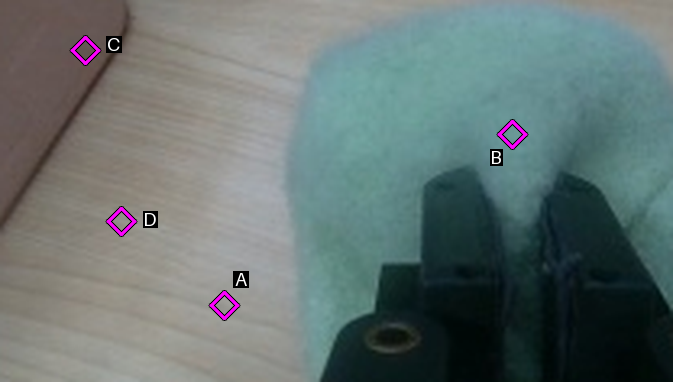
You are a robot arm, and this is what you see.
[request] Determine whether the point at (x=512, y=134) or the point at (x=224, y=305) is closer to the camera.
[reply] the point at (x=512, y=134)
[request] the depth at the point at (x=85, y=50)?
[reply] around 26.9cm
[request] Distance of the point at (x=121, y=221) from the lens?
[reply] around 24.7cm
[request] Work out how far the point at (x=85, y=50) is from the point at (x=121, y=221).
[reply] around 6.7cm
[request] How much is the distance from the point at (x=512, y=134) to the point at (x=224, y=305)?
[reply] around 14.6cm
